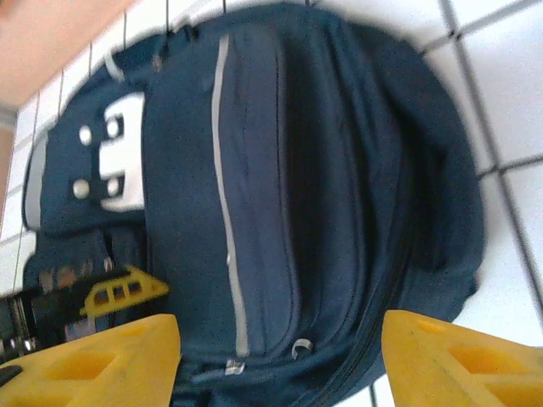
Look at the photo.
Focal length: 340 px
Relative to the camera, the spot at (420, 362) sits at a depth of 70 mm.
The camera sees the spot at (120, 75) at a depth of 353 mm.
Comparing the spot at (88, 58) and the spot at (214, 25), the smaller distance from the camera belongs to the spot at (214, 25).
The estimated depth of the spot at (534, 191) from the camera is 185 mm.
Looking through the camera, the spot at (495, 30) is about 213 mm away.
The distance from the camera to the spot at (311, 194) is 191 mm.
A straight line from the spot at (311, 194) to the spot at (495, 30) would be 162 mm long.
